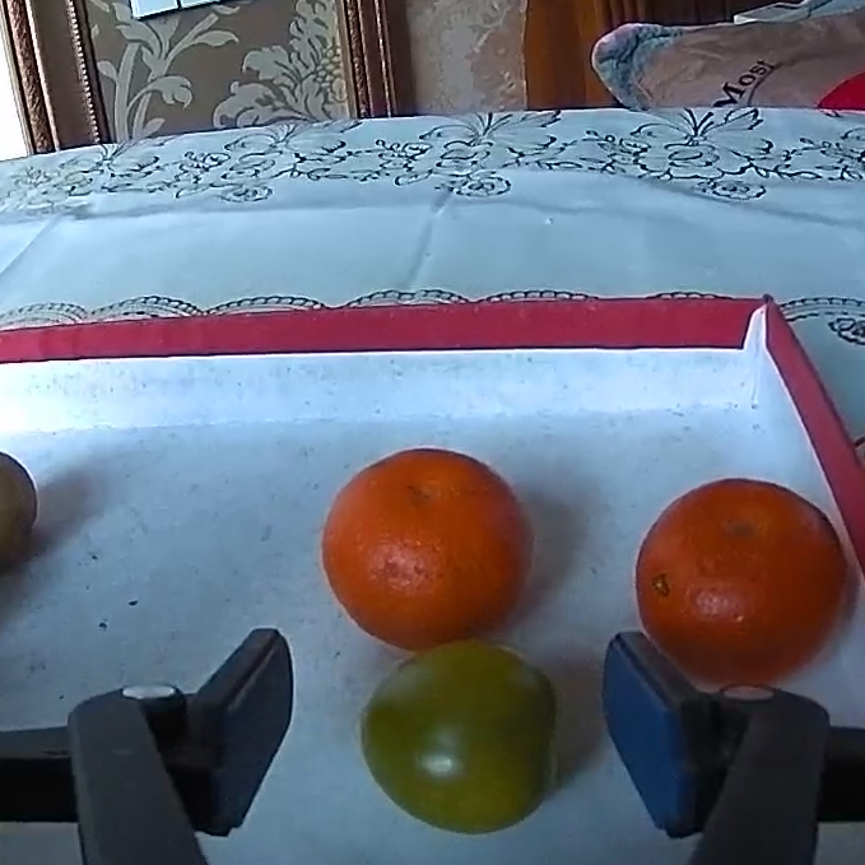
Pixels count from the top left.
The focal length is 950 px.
Q: Give the 3D distance separating the round yellow-green fruit @ (464, 724) and the tray @ (189, 454).
A: 14.7 cm.
